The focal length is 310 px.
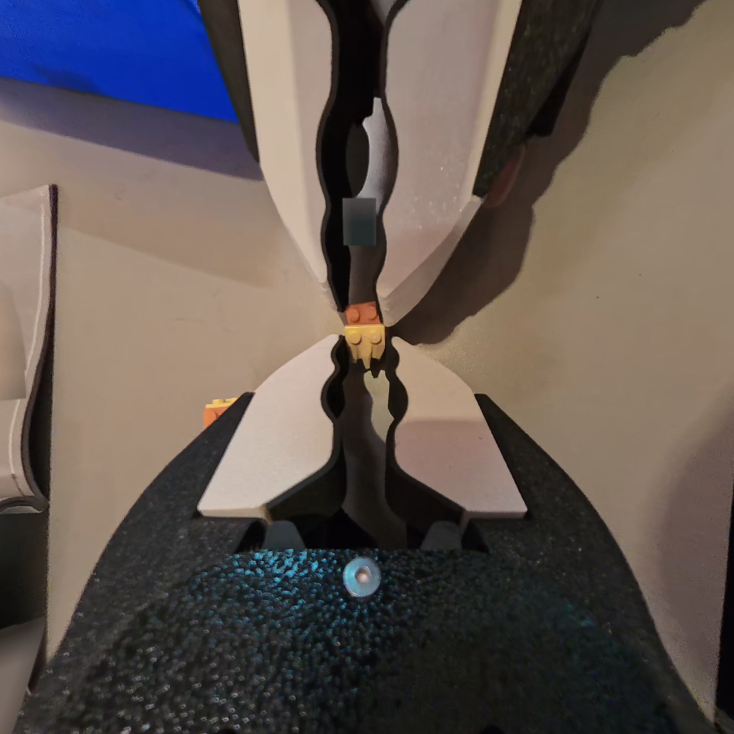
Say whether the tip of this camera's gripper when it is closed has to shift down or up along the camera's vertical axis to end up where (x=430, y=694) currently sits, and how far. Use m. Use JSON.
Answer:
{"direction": "down", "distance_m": 0.052}

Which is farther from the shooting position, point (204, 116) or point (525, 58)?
point (204, 116)

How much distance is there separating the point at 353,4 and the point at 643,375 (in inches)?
6.24

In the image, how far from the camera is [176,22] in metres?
0.12

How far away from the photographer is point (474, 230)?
14.5 cm

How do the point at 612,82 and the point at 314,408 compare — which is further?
the point at 612,82

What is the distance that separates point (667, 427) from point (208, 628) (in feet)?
0.54

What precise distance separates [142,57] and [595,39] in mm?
210

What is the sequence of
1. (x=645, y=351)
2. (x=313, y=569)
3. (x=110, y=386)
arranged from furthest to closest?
(x=110, y=386) → (x=645, y=351) → (x=313, y=569)

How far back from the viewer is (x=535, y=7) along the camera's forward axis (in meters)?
0.06

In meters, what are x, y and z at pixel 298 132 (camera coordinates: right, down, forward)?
(-0.019, -0.066, 0.087)

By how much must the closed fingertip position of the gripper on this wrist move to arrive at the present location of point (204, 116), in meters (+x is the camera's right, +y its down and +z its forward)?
(-0.093, -0.133, 0.035)

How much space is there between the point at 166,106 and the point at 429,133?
193 mm

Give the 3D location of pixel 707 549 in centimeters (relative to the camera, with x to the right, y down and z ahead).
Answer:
(12.9, 6.9, 11.6)

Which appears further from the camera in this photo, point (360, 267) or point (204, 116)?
point (204, 116)

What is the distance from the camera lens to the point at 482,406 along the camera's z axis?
0.09 metres

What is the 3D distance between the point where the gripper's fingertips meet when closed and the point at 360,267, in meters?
0.04

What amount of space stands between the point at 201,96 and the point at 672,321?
0.24 meters

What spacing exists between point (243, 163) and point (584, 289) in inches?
7.27

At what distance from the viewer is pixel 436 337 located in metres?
0.14

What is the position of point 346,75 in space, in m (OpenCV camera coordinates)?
(-0.005, -0.075, 0.079)

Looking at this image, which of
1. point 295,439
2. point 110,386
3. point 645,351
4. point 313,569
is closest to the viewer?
point 313,569

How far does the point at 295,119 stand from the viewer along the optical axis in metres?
0.09

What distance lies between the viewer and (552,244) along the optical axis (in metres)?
0.14

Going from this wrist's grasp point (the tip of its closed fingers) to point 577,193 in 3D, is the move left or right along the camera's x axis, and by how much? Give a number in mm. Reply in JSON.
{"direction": "right", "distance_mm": 95}

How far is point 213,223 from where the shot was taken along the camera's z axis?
170mm

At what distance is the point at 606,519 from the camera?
4.86 inches
